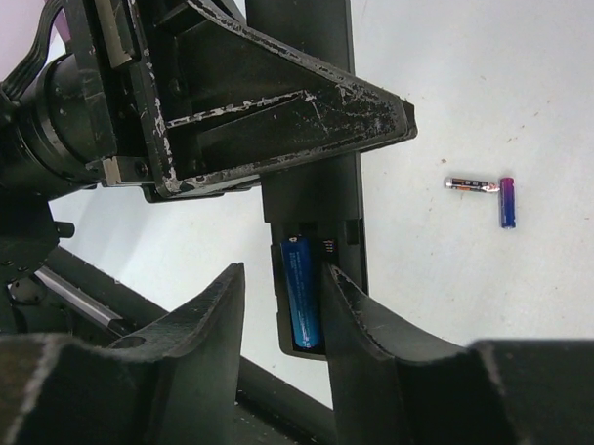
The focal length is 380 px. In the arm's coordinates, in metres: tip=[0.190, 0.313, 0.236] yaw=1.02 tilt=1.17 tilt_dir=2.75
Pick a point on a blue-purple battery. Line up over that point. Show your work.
Blue-purple battery: at (507, 201)
Spot straight below the gripper: (282, 272)
Error right in the image ≈ 0.120 m
Error up in the image ≈ 0.080 m
Image right, in the arm's axes = (cos(yaw), sin(yaw)) = (cos(1.02), sin(1.02)) = (0.523, 0.852)
Image up, in the arm's axes = (-sin(yaw), cos(yaw)) = (-0.852, 0.523)
Move = error right × image right + error up × image up = 0.120 × (0.523, 0.852) + 0.080 × (-0.852, 0.523) = (-0.005, 0.144) m
Goal = tip + move = (0.190, 0.313) + (-0.005, 0.144) = (0.185, 0.457) m
Distance to move = √((-0.005)² + 0.144²) = 0.144 m
Lined up already (within 0.02 m)? 0.144 ≥ 0.02, so no
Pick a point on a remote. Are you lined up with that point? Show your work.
Remote: at (306, 203)
Spot straight below the gripper: (282, 272)
Error right in the image ≈ 0.014 m
Error up in the image ≈ 0.024 m
Image right, in the arm's axes = (cos(yaw), sin(yaw)) = (cos(1.02), sin(1.02)) = (0.523, 0.852)
Image up, in the arm's axes = (-sin(yaw), cos(yaw)) = (-0.852, 0.523)
Move = error right × image right + error up × image up = 0.014 × (0.523, 0.852) + 0.024 × (-0.852, 0.523) = (-0.013, 0.024) m
Goal = tip + move = (0.190, 0.313) + (-0.013, 0.024) = (0.177, 0.337) m
Distance to move = √((-0.013)² + 0.024²) = 0.027 m
Lined up (within 0.02 m)? 0.027 ≥ 0.02, so no
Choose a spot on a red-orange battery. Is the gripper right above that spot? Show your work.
Red-orange battery: at (469, 184)
Spot straight below the gripper: (282, 272)
Error right in the image ≈ 0.093 m
Error up in the image ≈ 0.098 m
Image right, in the arm's axes = (cos(yaw), sin(yaw)) = (cos(1.02), sin(1.02)) = (0.523, 0.852)
Image up, in the arm's axes = (-sin(yaw), cos(yaw)) = (-0.852, 0.523)
Move = error right × image right + error up × image up = 0.093 × (0.523, 0.852) + 0.098 × (-0.852, 0.523) = (-0.035, 0.130) m
Goal = tip + move = (0.190, 0.313) + (-0.035, 0.130) = (0.155, 0.443) m
Distance to move = √((-0.035)² + 0.130²) = 0.135 m
Lined up (within 0.02 m)? 0.135 ≥ 0.02, so no
